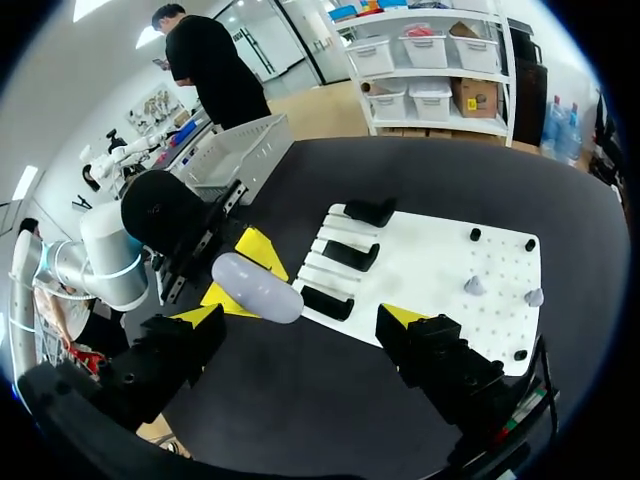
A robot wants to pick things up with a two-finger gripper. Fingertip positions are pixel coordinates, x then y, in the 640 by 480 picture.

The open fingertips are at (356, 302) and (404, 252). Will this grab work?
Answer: No

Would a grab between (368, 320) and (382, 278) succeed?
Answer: No

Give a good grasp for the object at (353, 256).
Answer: [[346, 277], [359, 243]]

